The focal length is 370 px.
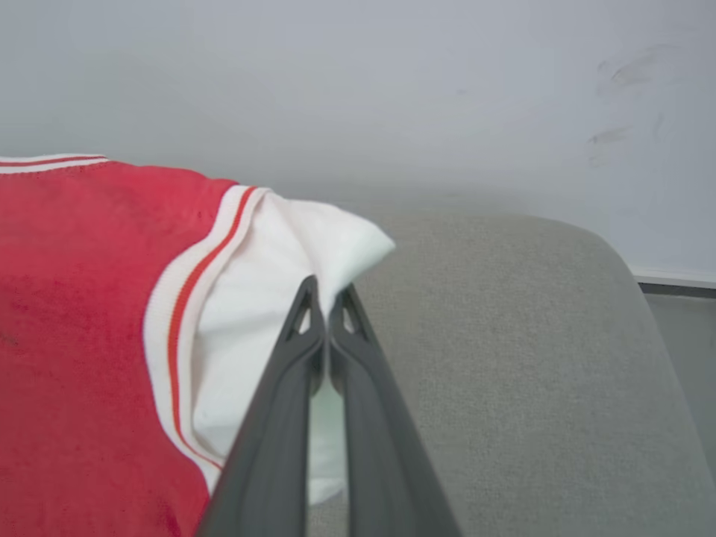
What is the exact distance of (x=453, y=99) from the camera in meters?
0.47

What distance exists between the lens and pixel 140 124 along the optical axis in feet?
1.67

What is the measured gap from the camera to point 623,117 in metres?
0.48

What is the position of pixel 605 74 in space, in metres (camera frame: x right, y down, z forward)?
(0.287, -0.225, 0.435)

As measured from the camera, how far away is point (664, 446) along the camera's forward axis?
0.984 ft

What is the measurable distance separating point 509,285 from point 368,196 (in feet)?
0.99

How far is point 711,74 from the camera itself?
42.8cm

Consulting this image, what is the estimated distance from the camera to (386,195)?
60.2 centimetres

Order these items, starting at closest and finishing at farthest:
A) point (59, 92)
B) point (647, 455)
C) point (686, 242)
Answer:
point (647, 455)
point (59, 92)
point (686, 242)

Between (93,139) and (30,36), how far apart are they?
156mm

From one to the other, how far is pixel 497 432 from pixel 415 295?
0.430ft

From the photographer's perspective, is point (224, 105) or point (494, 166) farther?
point (494, 166)

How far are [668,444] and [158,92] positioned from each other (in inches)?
26.24

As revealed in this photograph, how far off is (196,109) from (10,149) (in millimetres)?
380

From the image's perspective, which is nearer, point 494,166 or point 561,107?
point 561,107

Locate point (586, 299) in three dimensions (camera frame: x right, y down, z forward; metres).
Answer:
(0.220, 0.030, 0.371)

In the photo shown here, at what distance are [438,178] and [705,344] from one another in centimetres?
57.7

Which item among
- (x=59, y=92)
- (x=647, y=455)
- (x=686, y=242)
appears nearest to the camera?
(x=647, y=455)

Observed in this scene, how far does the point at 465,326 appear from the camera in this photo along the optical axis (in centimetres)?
33.9

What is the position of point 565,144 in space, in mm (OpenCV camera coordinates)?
(280, -169, 513)

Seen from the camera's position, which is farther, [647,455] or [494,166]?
[494,166]

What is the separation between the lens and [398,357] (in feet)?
1.03

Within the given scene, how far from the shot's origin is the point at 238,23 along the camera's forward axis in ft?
1.31
